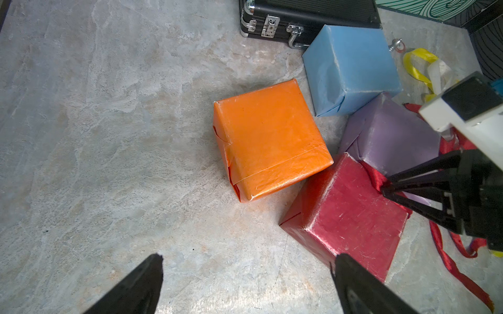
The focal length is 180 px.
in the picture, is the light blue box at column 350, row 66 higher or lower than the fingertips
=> Higher
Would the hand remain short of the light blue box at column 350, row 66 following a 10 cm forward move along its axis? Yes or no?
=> Yes
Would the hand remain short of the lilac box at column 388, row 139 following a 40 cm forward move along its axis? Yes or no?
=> No
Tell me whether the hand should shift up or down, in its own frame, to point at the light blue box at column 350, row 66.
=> Up
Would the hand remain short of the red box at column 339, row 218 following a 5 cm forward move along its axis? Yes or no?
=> Yes
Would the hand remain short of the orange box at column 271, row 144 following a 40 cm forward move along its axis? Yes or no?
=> No
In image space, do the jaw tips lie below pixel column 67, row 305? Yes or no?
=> No
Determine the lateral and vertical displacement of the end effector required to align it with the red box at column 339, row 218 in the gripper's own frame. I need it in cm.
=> Right 12.3 cm / down 8.5 cm
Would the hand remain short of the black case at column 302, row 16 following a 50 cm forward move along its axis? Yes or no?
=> No
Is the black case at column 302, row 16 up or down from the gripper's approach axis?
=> Up
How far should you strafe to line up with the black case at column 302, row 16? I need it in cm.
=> Right 10.2 cm
